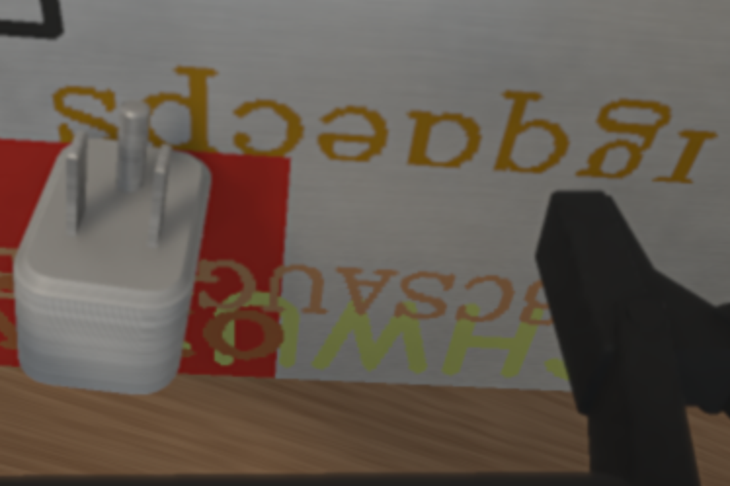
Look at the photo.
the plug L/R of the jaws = left
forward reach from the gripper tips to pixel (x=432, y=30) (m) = 0.024
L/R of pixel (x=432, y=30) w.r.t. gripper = right
